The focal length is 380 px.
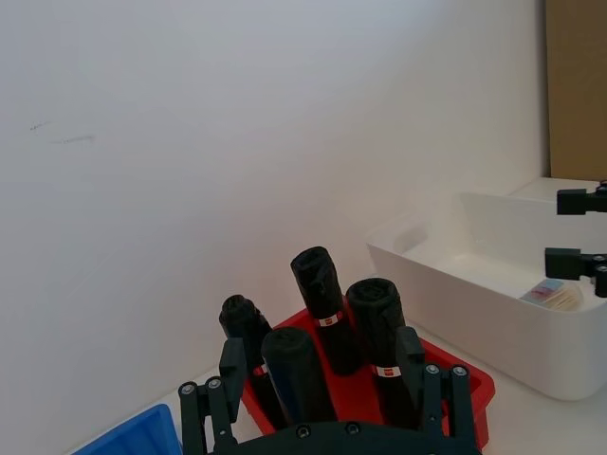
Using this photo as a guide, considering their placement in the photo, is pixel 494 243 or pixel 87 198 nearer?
pixel 87 198

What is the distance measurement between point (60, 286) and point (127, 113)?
0.214 metres

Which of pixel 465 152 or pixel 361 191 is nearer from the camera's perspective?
pixel 361 191

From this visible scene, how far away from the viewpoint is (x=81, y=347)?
44.8 cm

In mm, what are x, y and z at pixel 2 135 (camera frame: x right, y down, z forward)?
(-309, -89, 378)

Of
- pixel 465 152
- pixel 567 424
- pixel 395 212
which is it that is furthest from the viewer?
pixel 465 152

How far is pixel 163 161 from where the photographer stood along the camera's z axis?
0.457 metres

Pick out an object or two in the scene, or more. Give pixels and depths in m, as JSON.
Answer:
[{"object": "white box", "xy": [473, 303], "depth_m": 0.371}]

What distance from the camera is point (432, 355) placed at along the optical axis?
1.164ft

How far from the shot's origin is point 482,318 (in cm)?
37.1

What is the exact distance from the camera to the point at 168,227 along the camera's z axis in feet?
1.551

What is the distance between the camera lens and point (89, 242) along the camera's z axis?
17.03 inches

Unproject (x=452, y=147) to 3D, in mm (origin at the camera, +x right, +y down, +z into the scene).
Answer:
(271, -137, 683)

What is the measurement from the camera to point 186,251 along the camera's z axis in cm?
48.9

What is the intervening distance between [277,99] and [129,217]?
0.808ft

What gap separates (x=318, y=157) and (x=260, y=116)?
10.7cm

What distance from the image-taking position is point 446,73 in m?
0.640

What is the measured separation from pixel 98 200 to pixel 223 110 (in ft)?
0.611
